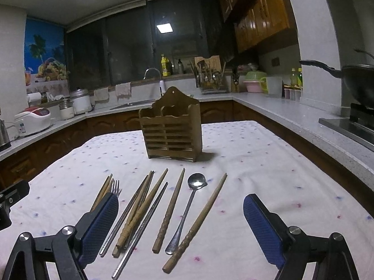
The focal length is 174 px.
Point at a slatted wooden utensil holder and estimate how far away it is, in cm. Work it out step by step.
Location: (172, 134)
Opposite edges: (142, 133), (201, 120)
Apparent size = √((201 - 142)² + (133 - 120)²) = 60 px
Actual size ≈ 15.8 cm
Distance from the camera = focal length × actual size / apparent size = 174 × 15.8 / 60 = 45.8 cm
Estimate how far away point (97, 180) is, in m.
0.382
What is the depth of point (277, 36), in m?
0.885
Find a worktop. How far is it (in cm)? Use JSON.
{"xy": [260, 151], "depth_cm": 41.7}
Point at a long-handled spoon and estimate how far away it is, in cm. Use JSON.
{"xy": [193, 193], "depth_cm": 30.1}
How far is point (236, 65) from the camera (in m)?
1.869
